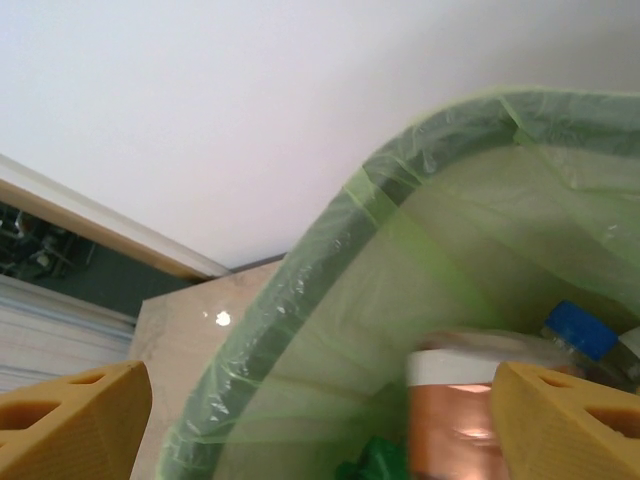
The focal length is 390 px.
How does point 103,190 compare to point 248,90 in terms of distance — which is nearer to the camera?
point 248,90

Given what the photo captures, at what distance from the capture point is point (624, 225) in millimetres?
153

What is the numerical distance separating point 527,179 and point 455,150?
0.106 ft

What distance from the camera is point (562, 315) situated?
22.1cm

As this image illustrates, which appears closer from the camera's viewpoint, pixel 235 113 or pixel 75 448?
pixel 75 448

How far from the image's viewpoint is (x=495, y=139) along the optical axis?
5.99 inches

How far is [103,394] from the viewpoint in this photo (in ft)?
0.247

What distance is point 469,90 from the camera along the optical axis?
0.364 metres

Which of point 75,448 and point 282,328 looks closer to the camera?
point 75,448

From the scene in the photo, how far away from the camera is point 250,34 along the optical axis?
0.332 metres

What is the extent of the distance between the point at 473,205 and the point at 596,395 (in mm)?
117

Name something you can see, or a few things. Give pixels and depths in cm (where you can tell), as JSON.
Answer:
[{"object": "brown bottle", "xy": [462, 418]}, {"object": "blue-capped bottle", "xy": [579, 329], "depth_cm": 21.3}]

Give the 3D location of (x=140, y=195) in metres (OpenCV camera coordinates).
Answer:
(-0.259, -0.062, 0.574)

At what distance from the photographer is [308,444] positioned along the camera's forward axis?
213mm

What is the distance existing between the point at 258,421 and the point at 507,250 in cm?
15.0

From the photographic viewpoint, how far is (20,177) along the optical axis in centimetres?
55.2

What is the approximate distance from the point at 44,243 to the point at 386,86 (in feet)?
12.740

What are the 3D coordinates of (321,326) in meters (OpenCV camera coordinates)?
(0.002, 0.043, 0.191)
